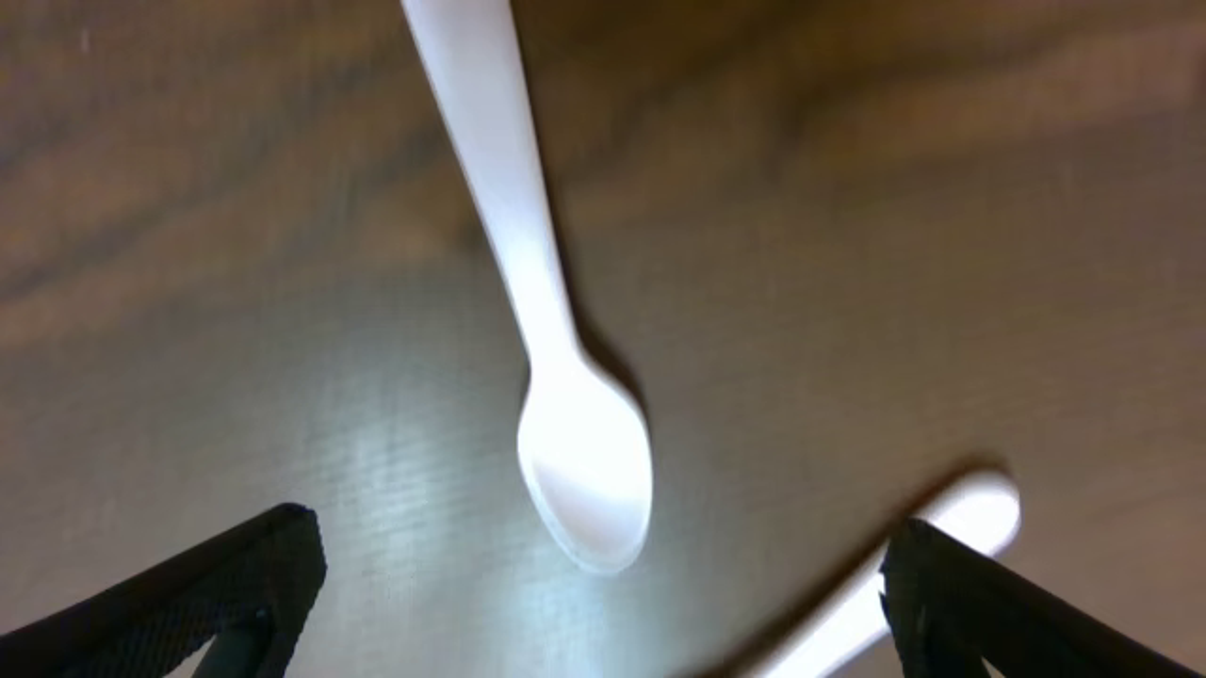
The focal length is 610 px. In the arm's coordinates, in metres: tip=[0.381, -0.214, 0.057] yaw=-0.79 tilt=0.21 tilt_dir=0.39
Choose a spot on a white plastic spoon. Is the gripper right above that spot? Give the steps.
White plastic spoon: pixel (585, 435)
Spot straight below the gripper: (578, 417)
Error right in the image ≈ 0.001 m
Error up in the image ≈ -0.006 m
Image right, in the arm's axes = (cos(yaw), sin(yaw)) = (cos(-0.79), sin(-0.79)) = (0.704, -0.710)
Image up, in the arm's axes = (-sin(yaw), cos(yaw)) = (0.710, 0.704)
Move = error right × image right + error up × image up = 0.001 × (0.704, -0.710) + (-0.006) × (0.710, 0.704) = (-0.004, -0.005) m
Goal = tip + move = (0.381, -0.214) + (-0.004, -0.005) = (0.377, -0.219) m
Length of the move = √((-0.004)² + (-0.005)²) = 0.006 m
Lined up (within 0.02 m)? 0.006 < 0.02, so yes
